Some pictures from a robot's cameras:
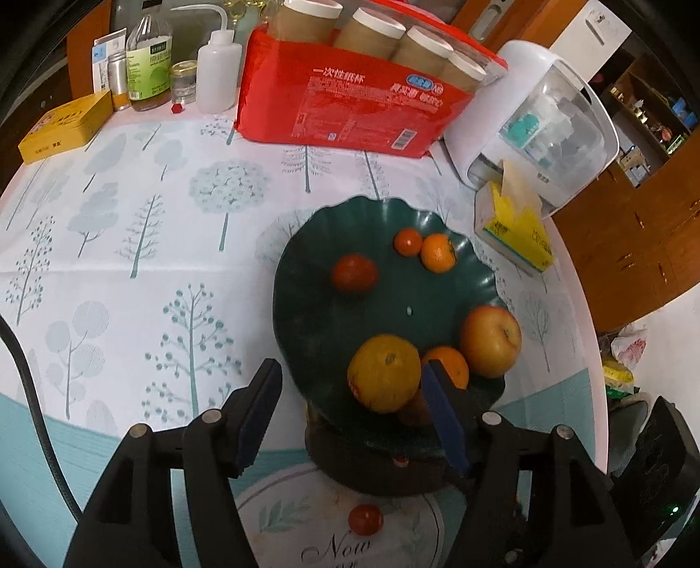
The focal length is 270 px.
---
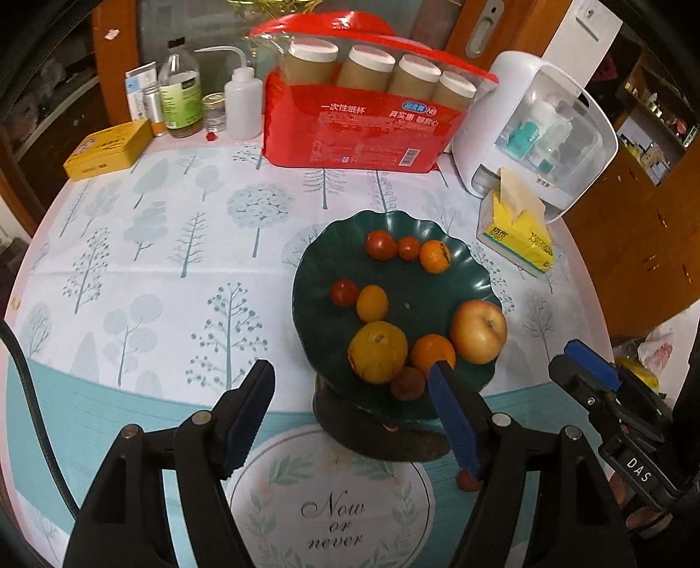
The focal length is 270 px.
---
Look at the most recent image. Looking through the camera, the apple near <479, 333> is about 9.2 inches away.
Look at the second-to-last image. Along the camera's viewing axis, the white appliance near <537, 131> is 12.4 inches out.
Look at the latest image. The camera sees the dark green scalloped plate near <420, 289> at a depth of 12.0 inches.
